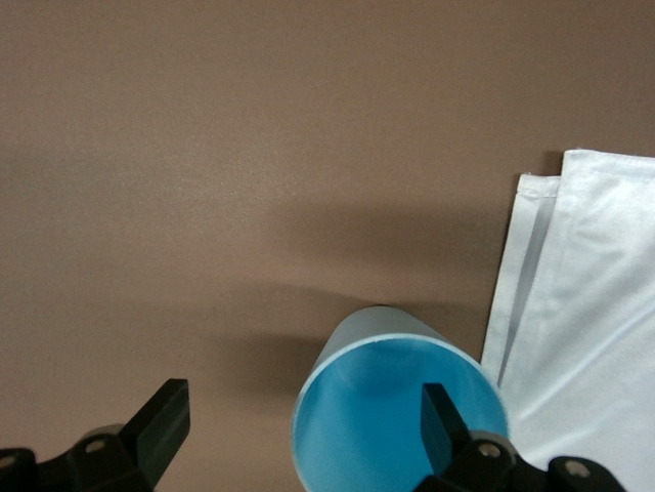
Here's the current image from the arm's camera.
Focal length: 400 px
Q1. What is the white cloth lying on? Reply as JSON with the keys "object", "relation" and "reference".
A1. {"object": "white cloth", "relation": "on", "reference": "brown surface"}

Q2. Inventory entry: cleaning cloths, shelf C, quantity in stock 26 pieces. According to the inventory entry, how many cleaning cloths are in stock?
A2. There are 26 pieces in stock.

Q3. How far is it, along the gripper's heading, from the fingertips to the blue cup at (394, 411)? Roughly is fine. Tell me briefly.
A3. Estimated 0.04 metres.

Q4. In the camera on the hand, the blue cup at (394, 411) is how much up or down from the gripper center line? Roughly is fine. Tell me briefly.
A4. Just 0.03 metres down.

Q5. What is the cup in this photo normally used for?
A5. It is normally used for holding a drink.

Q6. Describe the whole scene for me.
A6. A cup with a bright blue inside and a pale outside is at the bottom of the view, between two black gripper fingers. A piece of white cloth lies to the right, and the rest of the view is a plain brown surface.

